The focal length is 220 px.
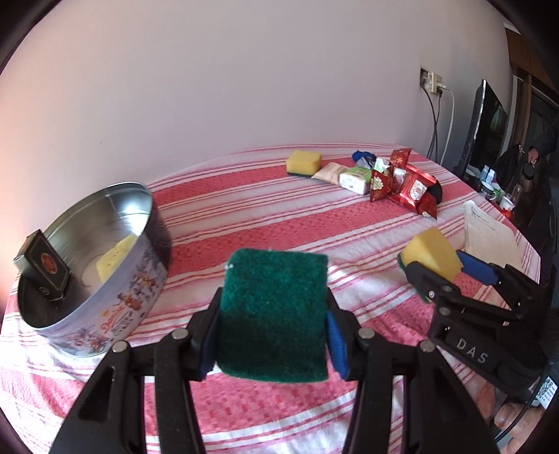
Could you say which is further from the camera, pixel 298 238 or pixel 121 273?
pixel 298 238

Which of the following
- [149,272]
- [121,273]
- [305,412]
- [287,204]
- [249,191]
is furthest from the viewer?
[249,191]

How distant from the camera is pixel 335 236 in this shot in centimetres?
26.3

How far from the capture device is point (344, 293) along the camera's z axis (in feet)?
0.659

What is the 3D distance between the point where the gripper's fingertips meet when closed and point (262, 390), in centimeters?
8.6

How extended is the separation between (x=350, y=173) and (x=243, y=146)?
0.224m

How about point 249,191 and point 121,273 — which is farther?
point 249,191

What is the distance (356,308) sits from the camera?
18.8cm

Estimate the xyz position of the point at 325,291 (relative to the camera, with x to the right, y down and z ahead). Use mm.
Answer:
(25, 25, 97)

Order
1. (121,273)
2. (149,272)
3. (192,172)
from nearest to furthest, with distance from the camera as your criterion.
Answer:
(121,273) < (149,272) < (192,172)

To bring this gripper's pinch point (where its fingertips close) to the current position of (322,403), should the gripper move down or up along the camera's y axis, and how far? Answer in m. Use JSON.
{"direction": "down", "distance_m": 0.092}

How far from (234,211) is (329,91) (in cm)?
36.5

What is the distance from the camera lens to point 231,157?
1.323ft

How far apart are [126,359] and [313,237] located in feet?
0.776

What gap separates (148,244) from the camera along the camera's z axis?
19.0 centimetres

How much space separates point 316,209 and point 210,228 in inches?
6.01

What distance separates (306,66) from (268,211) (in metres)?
0.337

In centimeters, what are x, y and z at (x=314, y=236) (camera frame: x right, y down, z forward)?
(5.1, -0.2, 26.3)

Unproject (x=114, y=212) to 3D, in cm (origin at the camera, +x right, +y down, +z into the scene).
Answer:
(-28.1, -4.6, 30.1)

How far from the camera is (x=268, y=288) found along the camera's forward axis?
0.098 m

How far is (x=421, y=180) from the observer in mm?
274

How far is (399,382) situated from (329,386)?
6.3 centimetres

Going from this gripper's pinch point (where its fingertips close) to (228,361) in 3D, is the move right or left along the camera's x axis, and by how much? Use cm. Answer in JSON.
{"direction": "left", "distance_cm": 1.9}

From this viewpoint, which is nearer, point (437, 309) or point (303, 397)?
point (437, 309)

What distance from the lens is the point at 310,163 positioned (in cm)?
35.9

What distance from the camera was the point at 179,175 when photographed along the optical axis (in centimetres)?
37.8

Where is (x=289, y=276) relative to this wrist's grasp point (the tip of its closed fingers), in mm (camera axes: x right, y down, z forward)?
(8, -17, -29)
